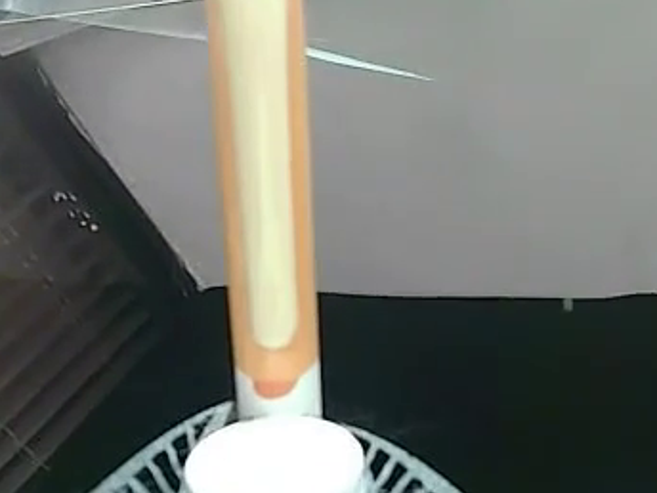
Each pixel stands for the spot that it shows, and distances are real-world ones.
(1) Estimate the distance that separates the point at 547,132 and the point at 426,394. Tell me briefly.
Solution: Roughly 6.6 inches.
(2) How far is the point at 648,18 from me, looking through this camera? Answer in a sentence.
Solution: The point at 648,18 sits about 14.0 inches away.
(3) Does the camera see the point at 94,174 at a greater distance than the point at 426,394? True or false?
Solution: true
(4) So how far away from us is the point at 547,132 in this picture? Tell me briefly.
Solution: 16.9 inches.
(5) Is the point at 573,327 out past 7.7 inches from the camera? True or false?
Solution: true
